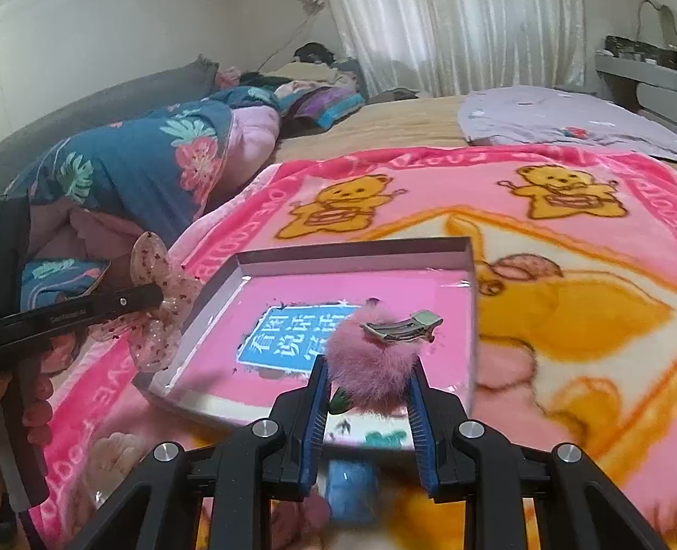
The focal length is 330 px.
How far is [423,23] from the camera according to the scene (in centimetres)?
193.4

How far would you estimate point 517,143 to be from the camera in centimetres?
59.6

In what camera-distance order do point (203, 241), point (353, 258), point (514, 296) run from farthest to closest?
point (203, 241), point (353, 258), point (514, 296)

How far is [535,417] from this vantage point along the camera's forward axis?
0.18m

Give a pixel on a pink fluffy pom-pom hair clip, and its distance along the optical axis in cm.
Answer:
(371, 356), 11.7 cm

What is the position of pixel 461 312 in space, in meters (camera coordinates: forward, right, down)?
(0.286, 0.112, 0.034)

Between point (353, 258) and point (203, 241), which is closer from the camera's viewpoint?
point (353, 258)

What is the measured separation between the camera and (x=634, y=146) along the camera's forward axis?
482 mm

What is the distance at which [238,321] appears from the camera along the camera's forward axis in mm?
368

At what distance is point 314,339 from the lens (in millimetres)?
306

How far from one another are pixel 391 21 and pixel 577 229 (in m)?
2.57

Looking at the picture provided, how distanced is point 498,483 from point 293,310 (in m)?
0.31

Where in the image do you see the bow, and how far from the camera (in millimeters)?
(155, 347), 237 millimeters

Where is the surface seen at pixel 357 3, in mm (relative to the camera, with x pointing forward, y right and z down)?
(1964, 88, -2169)

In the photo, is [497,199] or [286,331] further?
[497,199]

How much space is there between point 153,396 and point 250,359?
0.10 m

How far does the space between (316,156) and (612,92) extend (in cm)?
264.9

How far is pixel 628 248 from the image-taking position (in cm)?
27.6

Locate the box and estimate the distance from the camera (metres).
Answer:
(349,253), 0.377 metres

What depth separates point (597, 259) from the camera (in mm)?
284
